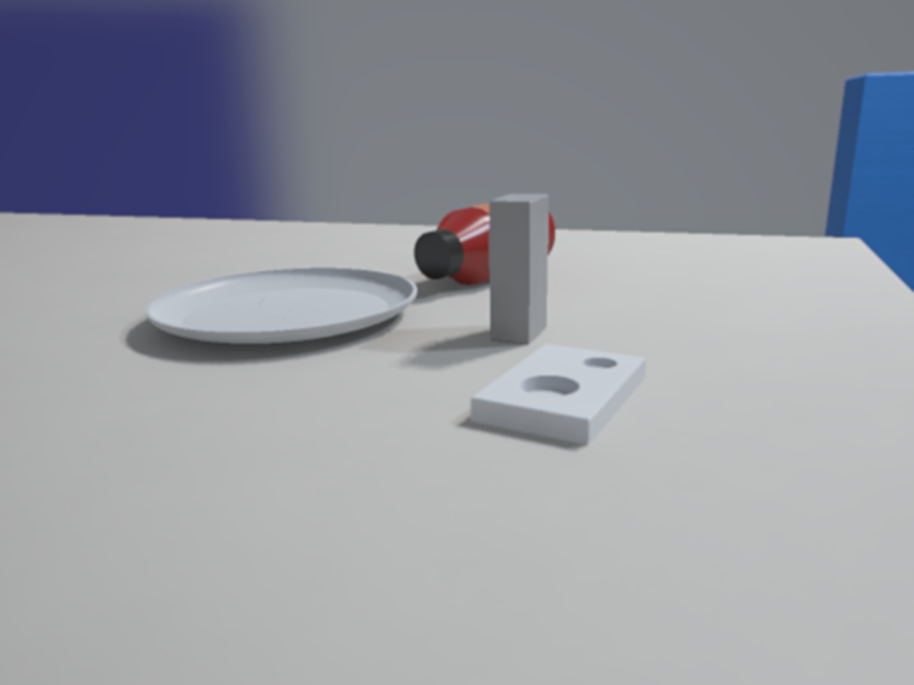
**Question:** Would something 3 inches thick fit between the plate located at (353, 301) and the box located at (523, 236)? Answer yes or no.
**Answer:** No

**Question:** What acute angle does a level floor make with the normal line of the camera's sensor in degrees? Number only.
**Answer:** 18

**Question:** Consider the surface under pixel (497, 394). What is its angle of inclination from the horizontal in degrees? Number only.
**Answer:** 1

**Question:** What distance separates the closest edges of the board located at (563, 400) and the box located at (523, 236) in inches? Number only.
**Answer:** 1

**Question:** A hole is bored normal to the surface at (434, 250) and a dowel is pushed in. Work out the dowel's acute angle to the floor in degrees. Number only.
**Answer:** 0

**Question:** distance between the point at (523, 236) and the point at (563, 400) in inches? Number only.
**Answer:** 4

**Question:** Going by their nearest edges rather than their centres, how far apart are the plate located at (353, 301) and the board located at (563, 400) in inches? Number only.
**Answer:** 3

